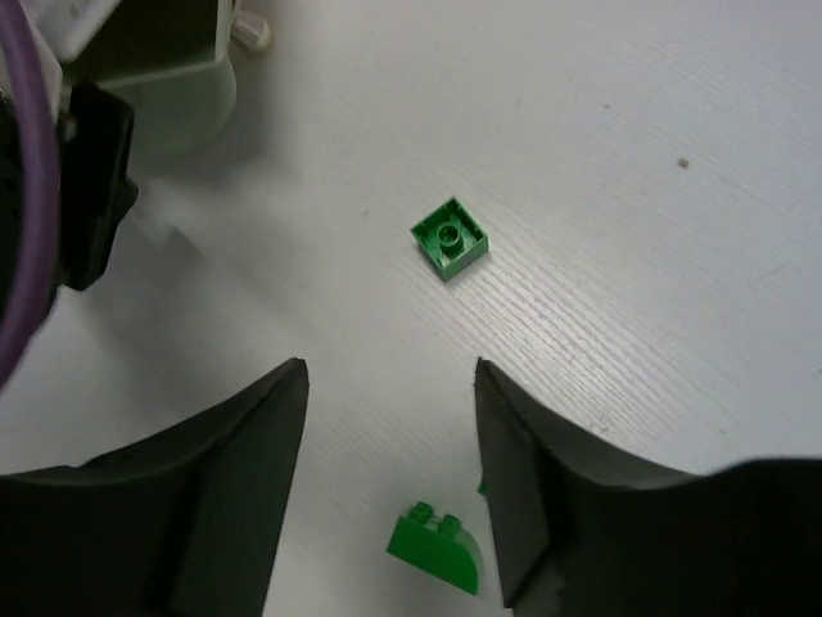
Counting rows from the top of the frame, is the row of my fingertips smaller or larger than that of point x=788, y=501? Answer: The row number is smaller for the fingertips.
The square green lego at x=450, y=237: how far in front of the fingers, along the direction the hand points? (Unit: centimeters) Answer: Looks like 14.0cm.
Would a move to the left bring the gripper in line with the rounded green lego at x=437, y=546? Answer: No
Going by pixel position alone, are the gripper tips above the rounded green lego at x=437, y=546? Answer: Yes.
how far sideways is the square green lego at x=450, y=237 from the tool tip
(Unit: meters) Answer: Maybe 0.028m right.
